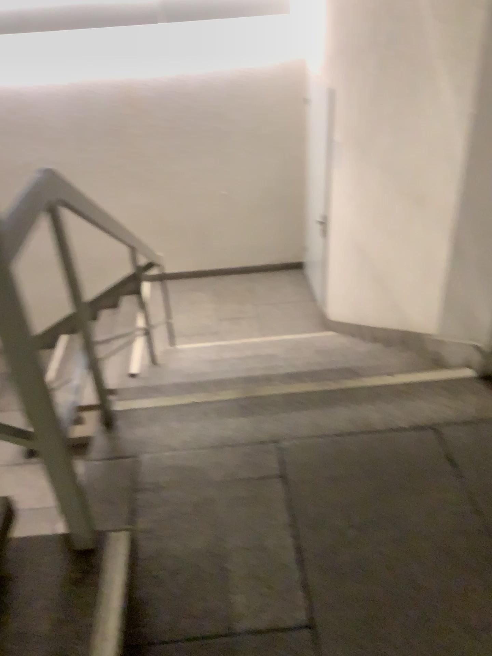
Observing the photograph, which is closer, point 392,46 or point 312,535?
point 312,535

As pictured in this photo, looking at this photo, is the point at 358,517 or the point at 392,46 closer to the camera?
the point at 358,517

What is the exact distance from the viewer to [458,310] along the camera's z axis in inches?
95.9

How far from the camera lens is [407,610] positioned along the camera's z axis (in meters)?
1.40

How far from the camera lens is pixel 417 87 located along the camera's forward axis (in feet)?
9.73

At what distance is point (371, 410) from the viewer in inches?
81.1

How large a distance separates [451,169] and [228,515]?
1831 millimetres

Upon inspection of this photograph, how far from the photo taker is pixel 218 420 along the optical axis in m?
2.07

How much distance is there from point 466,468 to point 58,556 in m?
1.27

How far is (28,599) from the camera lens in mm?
1273

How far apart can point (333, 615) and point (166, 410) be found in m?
1.02

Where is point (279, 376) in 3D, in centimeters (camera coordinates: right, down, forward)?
(16, 25, 249)

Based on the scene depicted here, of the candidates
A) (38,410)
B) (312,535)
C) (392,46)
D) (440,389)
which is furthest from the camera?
(392,46)

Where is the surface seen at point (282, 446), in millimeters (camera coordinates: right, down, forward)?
(130, 438, 1928)

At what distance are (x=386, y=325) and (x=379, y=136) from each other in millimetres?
1277

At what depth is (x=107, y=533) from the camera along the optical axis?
145 cm

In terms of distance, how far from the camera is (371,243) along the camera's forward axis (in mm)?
3891

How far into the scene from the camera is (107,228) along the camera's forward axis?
208 cm

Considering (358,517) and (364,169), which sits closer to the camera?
(358,517)

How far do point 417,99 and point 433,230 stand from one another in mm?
757

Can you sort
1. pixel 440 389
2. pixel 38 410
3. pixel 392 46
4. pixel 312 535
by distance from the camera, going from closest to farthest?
pixel 38 410 < pixel 312 535 < pixel 440 389 < pixel 392 46

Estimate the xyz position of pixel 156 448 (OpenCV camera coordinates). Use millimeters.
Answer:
(-316, 456, 1964)

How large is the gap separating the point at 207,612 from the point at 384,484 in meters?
0.68
